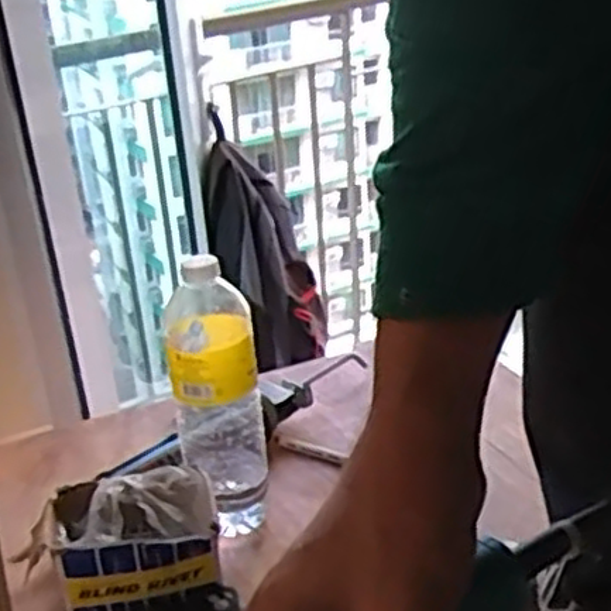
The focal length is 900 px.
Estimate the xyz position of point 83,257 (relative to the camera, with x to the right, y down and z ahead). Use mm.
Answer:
(-336, -71, 1353)

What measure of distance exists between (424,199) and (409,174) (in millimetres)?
11

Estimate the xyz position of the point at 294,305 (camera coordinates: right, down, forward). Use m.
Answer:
(-0.026, 0.003, 1.782)

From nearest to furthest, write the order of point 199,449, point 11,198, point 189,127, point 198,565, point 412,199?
point 412,199 < point 198,565 < point 199,449 < point 11,198 < point 189,127

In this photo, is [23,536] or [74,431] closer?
[23,536]

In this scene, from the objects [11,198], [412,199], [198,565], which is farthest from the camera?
[11,198]

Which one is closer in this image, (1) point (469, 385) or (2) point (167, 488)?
(1) point (469, 385)

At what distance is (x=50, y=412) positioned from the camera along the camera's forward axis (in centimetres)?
131.3

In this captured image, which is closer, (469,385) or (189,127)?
(469,385)

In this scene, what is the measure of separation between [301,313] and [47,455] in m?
0.90

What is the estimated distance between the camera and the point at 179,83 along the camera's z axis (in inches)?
64.71

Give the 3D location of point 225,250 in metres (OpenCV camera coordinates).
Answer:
(-0.153, -0.099, 1.692)

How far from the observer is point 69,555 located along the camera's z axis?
0.68m

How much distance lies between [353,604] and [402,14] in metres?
0.22

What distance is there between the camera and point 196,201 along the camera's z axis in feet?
5.55

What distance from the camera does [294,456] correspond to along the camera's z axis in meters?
0.92

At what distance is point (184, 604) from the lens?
2.302 feet

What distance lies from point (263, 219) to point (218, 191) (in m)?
0.10

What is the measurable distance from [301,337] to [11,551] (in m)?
1.05

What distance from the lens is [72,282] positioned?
1.33 m

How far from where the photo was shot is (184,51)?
164.1 cm

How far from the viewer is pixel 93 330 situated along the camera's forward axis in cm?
138.9

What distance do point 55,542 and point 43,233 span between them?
2.147 ft
